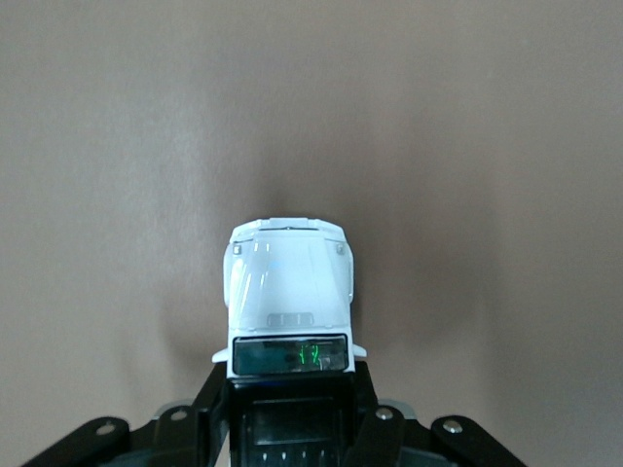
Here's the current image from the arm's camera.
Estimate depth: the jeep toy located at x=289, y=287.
The camera is 133 mm from the jeep toy located at x=289, y=287.
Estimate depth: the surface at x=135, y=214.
The camera is 157 mm from the surface at x=135, y=214.
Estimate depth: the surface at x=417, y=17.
The camera is 163 mm from the surface at x=417, y=17.
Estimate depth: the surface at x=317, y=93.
The camera is 161 mm from the surface at x=317, y=93.
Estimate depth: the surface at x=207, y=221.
The camera is 160 mm from the surface at x=207, y=221.
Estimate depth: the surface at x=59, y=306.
The camera is 157 mm from the surface at x=59, y=306.
